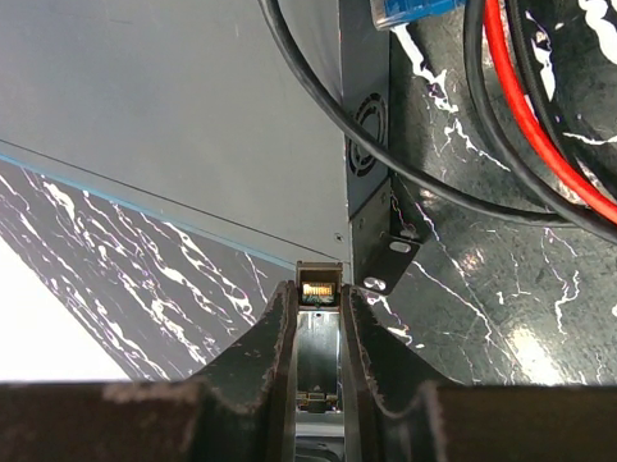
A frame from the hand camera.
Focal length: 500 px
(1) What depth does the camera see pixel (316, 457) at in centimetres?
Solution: 49.8
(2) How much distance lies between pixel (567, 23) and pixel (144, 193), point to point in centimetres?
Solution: 24.4
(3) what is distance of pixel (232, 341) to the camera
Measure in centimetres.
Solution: 46.7
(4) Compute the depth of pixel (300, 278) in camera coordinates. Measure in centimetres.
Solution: 14.8
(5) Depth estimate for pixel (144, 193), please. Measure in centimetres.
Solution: 31.3
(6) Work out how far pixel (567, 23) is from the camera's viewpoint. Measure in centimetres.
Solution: 17.3
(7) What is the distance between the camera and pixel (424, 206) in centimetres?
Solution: 25.6
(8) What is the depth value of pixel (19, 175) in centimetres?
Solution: 51.5
